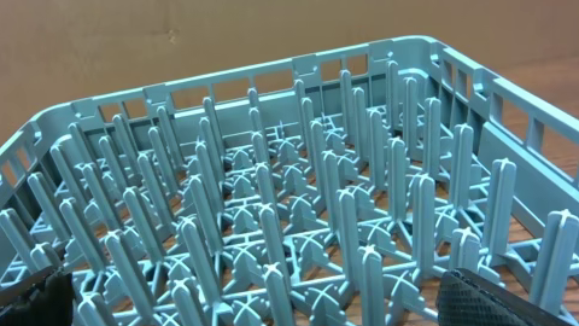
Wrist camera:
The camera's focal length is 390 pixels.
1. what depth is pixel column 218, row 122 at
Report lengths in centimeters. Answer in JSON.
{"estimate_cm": 49.1}
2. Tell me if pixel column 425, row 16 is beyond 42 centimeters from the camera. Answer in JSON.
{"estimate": true}
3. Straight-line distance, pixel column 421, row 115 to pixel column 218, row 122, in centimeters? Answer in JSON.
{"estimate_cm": 24.8}
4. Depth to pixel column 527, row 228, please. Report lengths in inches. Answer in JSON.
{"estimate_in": 13.2}
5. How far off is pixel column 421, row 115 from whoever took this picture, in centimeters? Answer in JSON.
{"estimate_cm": 48.5}
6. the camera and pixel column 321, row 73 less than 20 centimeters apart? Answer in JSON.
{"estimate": false}
